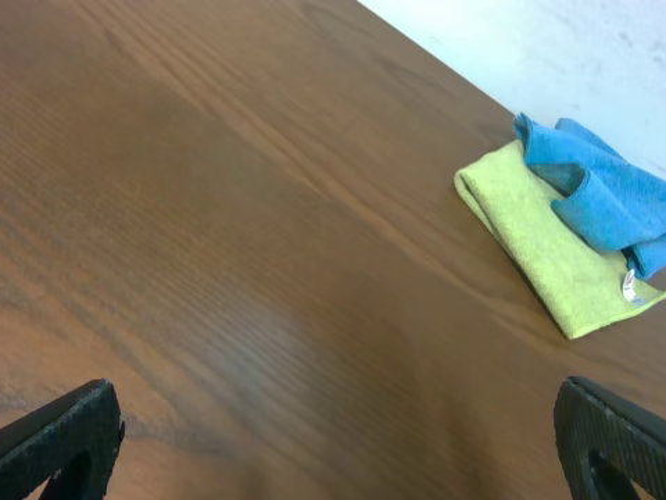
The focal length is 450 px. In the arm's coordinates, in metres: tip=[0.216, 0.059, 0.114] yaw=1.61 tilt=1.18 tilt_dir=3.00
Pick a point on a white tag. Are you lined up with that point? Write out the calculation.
White tag: pixel (632, 297)
Going straight down, the gripper lands: below the picture
Offset right in the picture ~ 0.356 m
Offset up in the picture ~ 0.202 m
Picture right, in the arm's axes = (cos(yaw), sin(yaw)) = (cos(1.61), sin(1.61)) = (-0.039, 0.999)
Picture up, in the arm's axes = (-sin(yaw), cos(yaw)) = (-0.999, -0.039)
Move = offset right * picture right + offset up * picture up = 0.356 * (-0.039, 0.999) + 0.202 * (-0.999, -0.039) = (-0.216, 0.348) m
Target = tip + move = (0.216, 0.059) + (-0.216, 0.348) = (0.000, 0.407) m
Distance to move = sqrt((-0.216)**2 + 0.348**2) = 0.410 m
Lined up (within 0.02 m)? 0.410 >= 0.02, so no
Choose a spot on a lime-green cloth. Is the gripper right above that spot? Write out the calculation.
Lime-green cloth: pixel (576, 275)
Going straight down, the gripper lands: below the picture
Offset right in the picture ~ 0.277 m
Offset up in the picture ~ 0.199 m
Picture right, in the arm's axes = (cos(yaw), sin(yaw)) = (cos(1.61), sin(1.61)) = (-0.039, 0.999)
Picture up, in the arm's axes = (-sin(yaw), cos(yaw)) = (-0.999, -0.039)
Move = offset right * picture right + offset up * picture up = 0.277 * (-0.039, 0.999) + 0.199 * (-0.999, -0.039) = (-0.210, 0.269) m
Target = tip + move = (0.216, 0.059) + (-0.210, 0.269) = (0.006, 0.328) m
Distance to move = sqrt((-0.210)**2 + 0.269**2) = 0.341 m
Lined up (within 0.02 m)? 0.341 >= 0.02, so no
